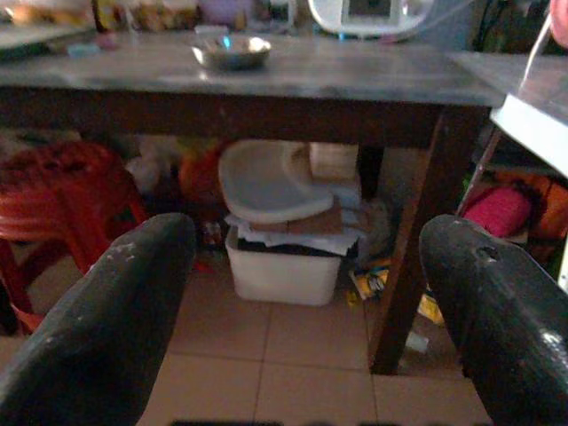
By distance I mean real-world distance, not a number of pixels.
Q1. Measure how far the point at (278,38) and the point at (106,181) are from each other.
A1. 49 centimetres.

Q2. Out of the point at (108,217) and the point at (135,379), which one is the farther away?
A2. The point at (108,217).

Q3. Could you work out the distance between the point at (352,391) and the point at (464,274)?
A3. 88 centimetres.

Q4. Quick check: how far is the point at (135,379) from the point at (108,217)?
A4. 83 centimetres.

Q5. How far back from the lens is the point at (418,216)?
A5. 60 centimetres.

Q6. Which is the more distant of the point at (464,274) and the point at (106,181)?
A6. The point at (106,181).

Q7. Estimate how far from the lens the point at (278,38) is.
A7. 73 centimetres.

